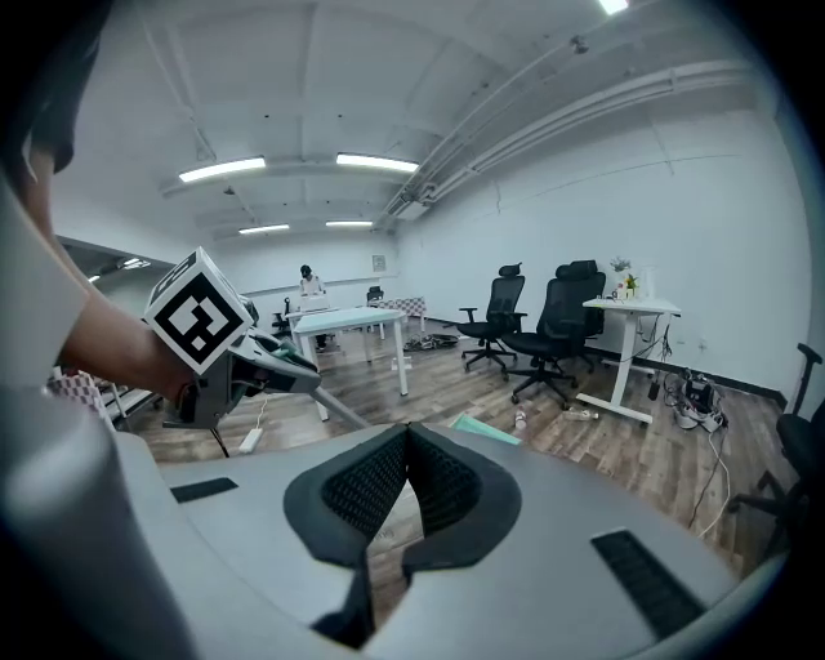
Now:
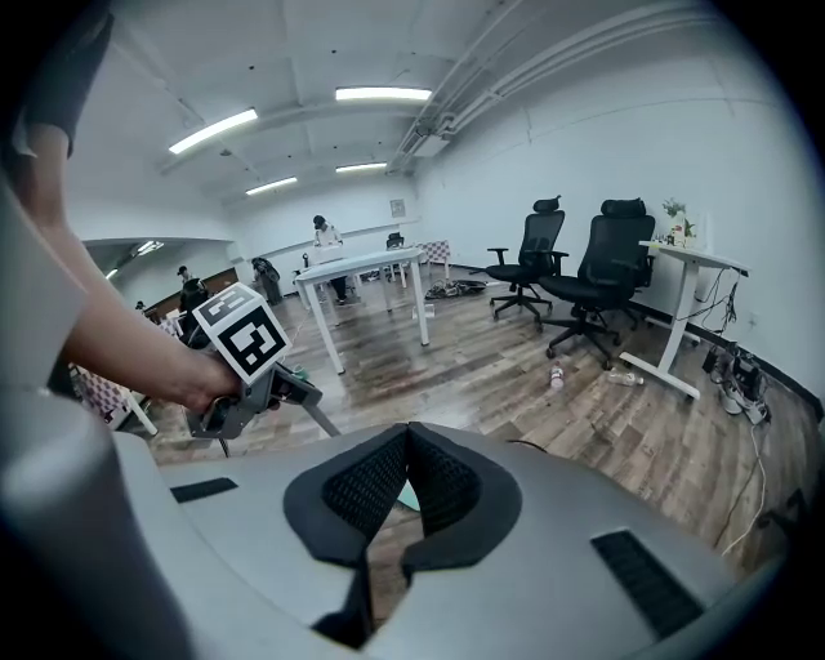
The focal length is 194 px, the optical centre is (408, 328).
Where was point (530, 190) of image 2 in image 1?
[496, 254]
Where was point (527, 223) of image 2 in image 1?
[494, 286]
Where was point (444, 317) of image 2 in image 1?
[420, 369]
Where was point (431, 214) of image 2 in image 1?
[409, 271]
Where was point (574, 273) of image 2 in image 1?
[533, 330]
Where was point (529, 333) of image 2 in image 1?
[496, 382]
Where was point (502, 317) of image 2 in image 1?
[472, 369]
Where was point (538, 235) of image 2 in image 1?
[502, 296]
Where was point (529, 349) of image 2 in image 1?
[496, 397]
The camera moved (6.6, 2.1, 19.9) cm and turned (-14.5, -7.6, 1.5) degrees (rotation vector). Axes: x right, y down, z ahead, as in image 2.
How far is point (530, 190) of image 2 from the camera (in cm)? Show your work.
In image 1: (496, 254)
Lens distortion: too large to triangulate
Depth by eye ≈ 224.8 cm
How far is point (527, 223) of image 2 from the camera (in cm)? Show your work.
In image 1: (494, 286)
Lens distortion: too large to triangulate
Depth by eye ≈ 178.4 cm
